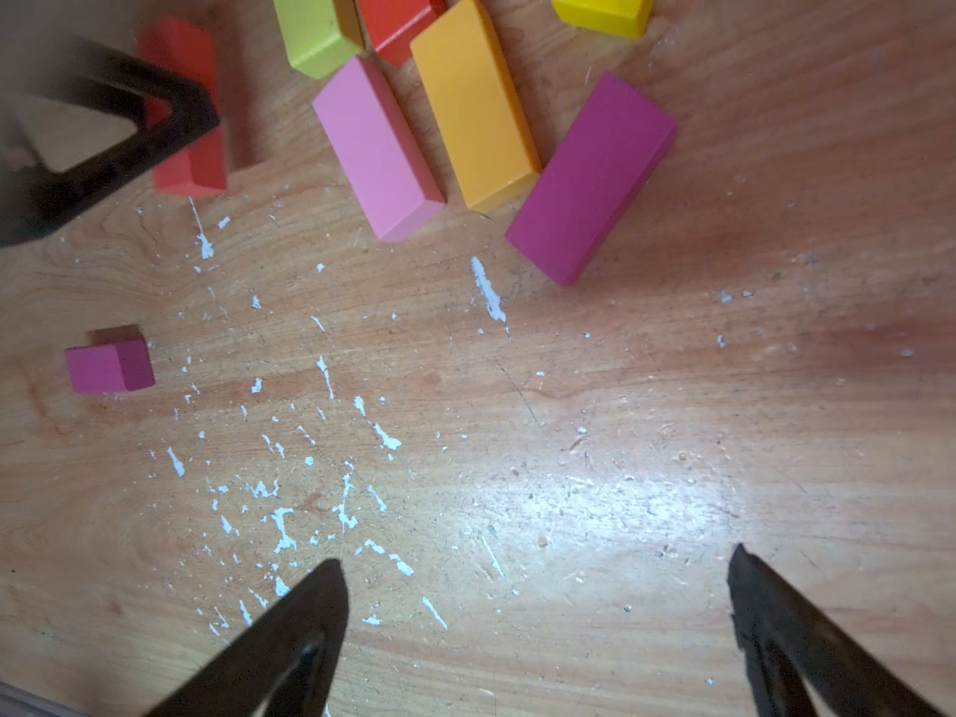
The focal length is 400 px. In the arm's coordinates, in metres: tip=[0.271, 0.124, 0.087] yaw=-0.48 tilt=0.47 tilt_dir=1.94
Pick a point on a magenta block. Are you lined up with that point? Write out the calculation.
Magenta block: at (115, 367)
Going straight down, the gripper lands at: (607, 455)
Error right in the picture ≈ -0.304 m
Error up in the picture ≈ 0.014 m
Picture right, in the arm's axes = (cos(yaw), sin(yaw)) = (cos(-0.48), sin(-0.48)) = (0.887, -0.462)
Picture up, in the arm's axes = (-sin(yaw), cos(yaw)) = (0.462, 0.887)
Move = error right * picture right + error up * picture up = -0.304 * (0.887, -0.462) + 0.014 * (0.462, 0.887) = (-0.263, 0.153) m
Target = tip + move = (0.271, 0.124) + (-0.263, 0.153) = (0.008, 0.277) m
Distance to move = sqrt((-0.263)^2 + 0.153^2) = 0.304 m
Lined up (within 0.02 m)? 0.304 >= 0.02, so no
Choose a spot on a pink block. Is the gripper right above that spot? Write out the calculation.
Pink block: at (357, 110)
Going straight down, the gripper lands at: (607, 455)
Error right in the picture ≈ -0.100 m
Error up in the picture ≈ 0.128 m
Picture right, in the arm's axes = (cos(yaw), sin(yaw)) = (cos(-0.48), sin(-0.48)) = (0.887, -0.462)
Picture up, in the arm's axes = (-sin(yaw), cos(yaw)) = (0.462, 0.887)
Move = error right * picture right + error up * picture up = -0.100 * (0.887, -0.462) + 0.128 * (0.462, 0.887) = (-0.030, 0.160) m
Target = tip + move = (0.271, 0.124) + (-0.030, 0.160) = (0.241, 0.284) m
Distance to move = sqrt((-0.030)^2 + 0.160^2) = 0.163 m
Lined up (within 0.02 m)? 0.163 >= 0.02, so no
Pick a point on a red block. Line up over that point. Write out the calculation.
Red block: at (174, 43)
Going straight down, the gripper lands at: (607, 455)
Error right in the picture ≈ -0.195 m
Error up in the picture ≈ 0.162 m
Picture right, in the arm's axes = (cos(yaw), sin(yaw)) = (cos(-0.48), sin(-0.48)) = (0.887, -0.462)
Picture up, in the arm's axes = (-sin(yaw), cos(yaw)) = (0.462, 0.887)
Move = error right * picture right + error up * picture up = -0.195 * (0.887, -0.462) + 0.162 * (0.462, 0.887) = (-0.098, 0.234) m
Target = tip + move = (0.271, 0.124) + (-0.098, 0.234) = (0.173, 0.358) m
Distance to move = sqrt((-0.098)^2 + 0.234^2) = 0.254 m
Lined up before moving (within 0.02 m)? 0.254 >= 0.02, so no
